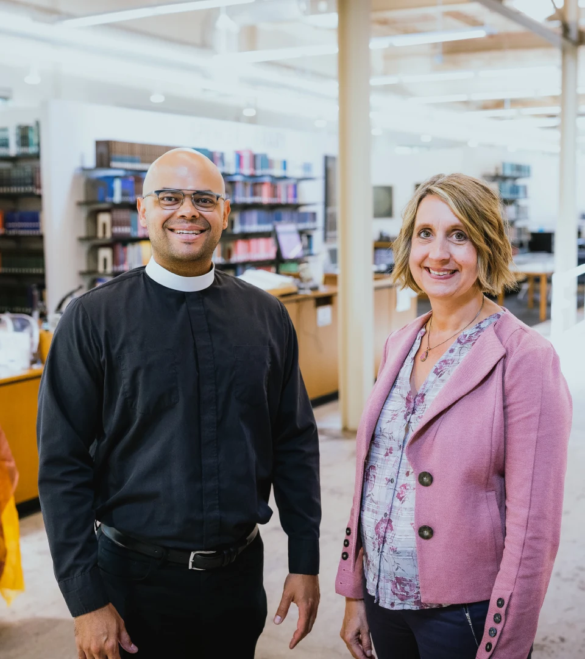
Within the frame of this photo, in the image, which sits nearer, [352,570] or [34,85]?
[352,570]

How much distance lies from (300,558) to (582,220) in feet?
54.0

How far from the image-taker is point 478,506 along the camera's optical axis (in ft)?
4.43

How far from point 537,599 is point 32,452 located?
3313mm

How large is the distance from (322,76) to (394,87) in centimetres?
225

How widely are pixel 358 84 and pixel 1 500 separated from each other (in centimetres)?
374

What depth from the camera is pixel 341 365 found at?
5.61 meters

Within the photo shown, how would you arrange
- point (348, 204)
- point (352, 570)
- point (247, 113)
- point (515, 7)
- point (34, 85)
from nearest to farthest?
point (352, 570) → point (348, 204) → point (515, 7) → point (34, 85) → point (247, 113)

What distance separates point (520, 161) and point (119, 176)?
40.7 ft

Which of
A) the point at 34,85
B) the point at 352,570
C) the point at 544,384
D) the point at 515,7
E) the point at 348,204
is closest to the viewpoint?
the point at 544,384

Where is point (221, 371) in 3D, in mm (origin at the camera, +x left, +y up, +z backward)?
(160, -94, -1675)

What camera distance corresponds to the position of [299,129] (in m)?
13.6

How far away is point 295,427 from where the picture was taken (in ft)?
6.06

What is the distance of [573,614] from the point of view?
306 cm

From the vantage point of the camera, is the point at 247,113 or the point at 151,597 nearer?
the point at 151,597

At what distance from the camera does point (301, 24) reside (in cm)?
1086

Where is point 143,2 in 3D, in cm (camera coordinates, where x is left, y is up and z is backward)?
(178, 391, -888)

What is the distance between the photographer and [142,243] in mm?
8906

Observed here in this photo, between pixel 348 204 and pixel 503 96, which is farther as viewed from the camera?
pixel 503 96

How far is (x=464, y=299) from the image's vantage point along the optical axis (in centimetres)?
147

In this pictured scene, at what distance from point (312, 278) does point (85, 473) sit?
5308 millimetres

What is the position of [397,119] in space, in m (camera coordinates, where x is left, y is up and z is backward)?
(-1.72, 3.43, -12.12)

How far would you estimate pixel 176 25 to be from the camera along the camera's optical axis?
10.1 metres
